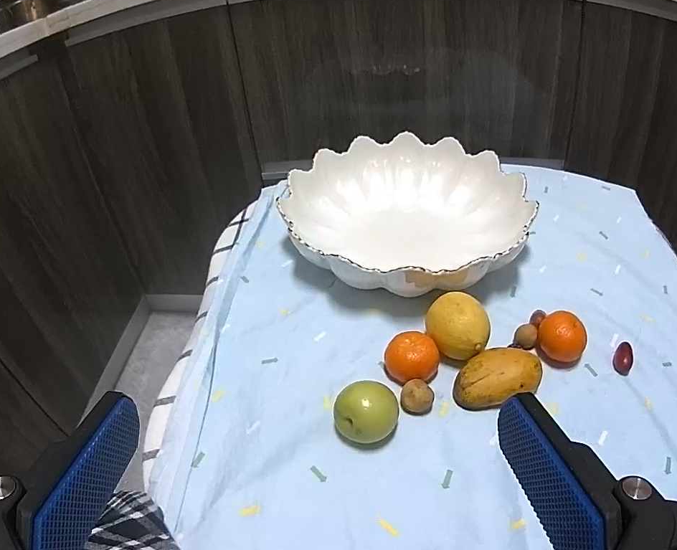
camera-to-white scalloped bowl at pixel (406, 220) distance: 53 cm
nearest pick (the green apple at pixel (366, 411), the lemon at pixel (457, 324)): the green apple
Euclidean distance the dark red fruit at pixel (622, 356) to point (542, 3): 56 cm
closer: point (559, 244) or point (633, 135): point (559, 244)
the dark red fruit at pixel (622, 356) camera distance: 34 cm
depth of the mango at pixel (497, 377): 33 cm
